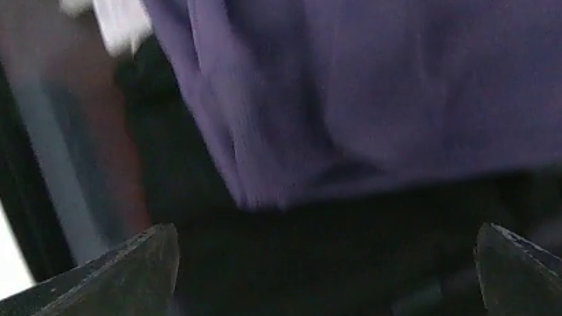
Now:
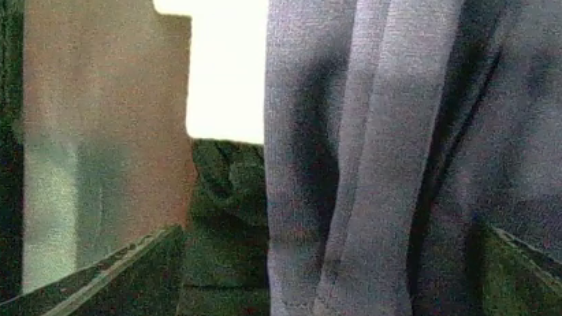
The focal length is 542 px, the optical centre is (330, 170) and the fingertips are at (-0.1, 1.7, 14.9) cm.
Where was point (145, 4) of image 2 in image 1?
[61, 15]
